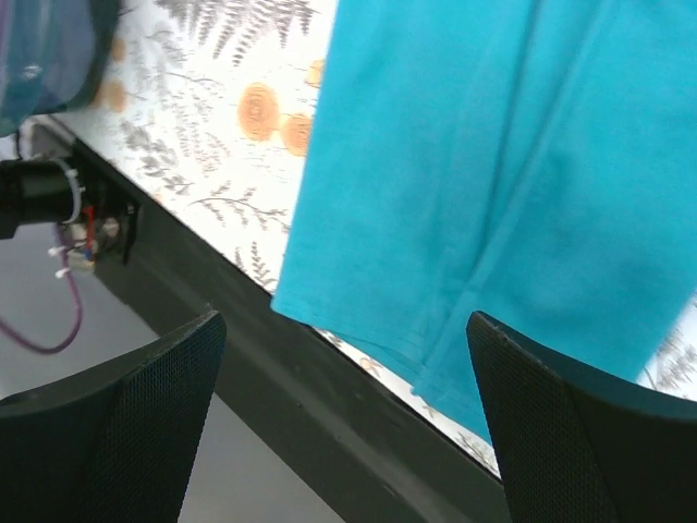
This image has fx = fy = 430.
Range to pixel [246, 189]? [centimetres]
about 31.6 centimetres
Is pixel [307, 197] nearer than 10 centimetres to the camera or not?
no
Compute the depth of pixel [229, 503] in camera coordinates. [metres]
about 0.401 metres
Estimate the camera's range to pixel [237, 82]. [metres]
about 0.302 metres
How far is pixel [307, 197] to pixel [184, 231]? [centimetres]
about 14.5 centimetres
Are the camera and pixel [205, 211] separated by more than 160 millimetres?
yes
